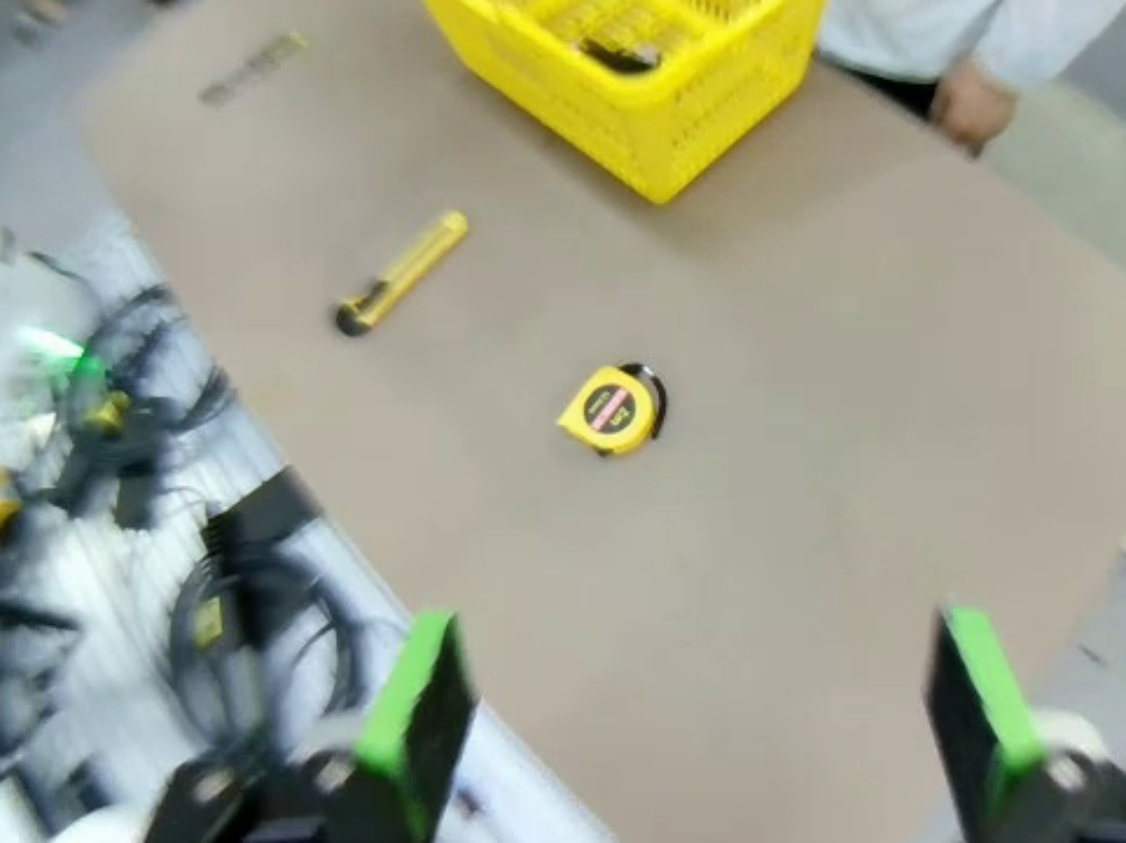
* **breadth of the tape measure at <615, 409>:** 6.7 centimeters
